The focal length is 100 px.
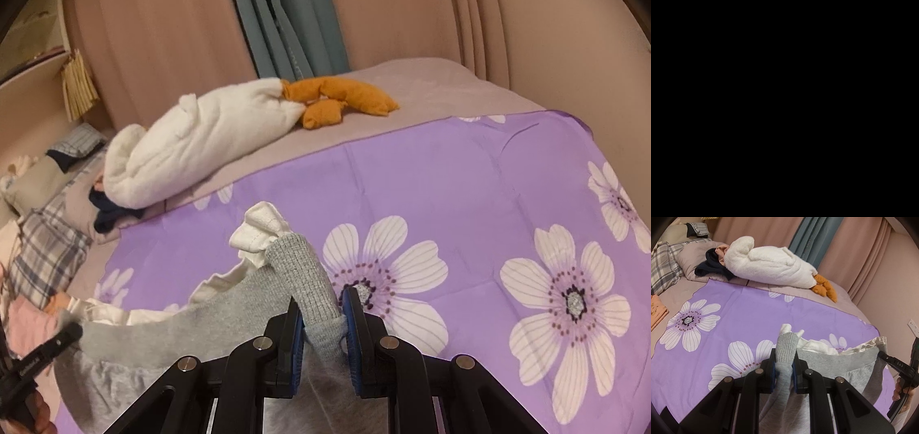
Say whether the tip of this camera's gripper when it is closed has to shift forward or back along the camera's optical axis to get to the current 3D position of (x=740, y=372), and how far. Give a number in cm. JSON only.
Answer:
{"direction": "forward", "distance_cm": 7.8}

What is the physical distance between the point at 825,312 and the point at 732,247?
21.51 inches

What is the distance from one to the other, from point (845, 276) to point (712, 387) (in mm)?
1568

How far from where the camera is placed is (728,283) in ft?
1.401

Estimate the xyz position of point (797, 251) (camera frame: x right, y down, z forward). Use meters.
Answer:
(0.137, -0.838, 0.919)

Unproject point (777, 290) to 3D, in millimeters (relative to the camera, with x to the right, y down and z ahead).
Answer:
(-35, -175, 474)

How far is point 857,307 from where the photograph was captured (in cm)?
136.2

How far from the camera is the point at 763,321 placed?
0.360 meters

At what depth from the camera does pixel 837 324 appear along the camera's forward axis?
0.504 metres

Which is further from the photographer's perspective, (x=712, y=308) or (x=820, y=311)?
(x=820, y=311)

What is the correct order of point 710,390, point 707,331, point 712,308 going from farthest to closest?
point 712,308 > point 707,331 > point 710,390

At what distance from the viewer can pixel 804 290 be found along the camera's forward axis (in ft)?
1.830

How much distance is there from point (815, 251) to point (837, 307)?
2.600 ft

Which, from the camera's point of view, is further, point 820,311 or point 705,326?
point 820,311

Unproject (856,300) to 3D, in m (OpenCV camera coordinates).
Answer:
(1.118, -0.401, 1.310)

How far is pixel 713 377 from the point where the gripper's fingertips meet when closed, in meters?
0.184

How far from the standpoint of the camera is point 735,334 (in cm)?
27.4

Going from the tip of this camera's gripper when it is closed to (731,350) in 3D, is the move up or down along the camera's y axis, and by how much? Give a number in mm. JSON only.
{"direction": "down", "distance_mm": 29}

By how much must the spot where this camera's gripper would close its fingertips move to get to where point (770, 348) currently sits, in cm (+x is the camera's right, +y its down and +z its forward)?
(-4.2, 3.1, 16.0)

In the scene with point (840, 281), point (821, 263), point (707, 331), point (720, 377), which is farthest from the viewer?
point (840, 281)

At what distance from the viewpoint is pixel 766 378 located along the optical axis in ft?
0.239

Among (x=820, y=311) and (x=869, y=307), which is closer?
(x=820, y=311)

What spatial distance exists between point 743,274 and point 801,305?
30.5 centimetres

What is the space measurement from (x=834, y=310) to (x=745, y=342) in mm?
475

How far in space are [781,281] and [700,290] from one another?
0.406 m

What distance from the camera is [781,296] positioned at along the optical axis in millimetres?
472

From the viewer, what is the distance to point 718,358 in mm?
204
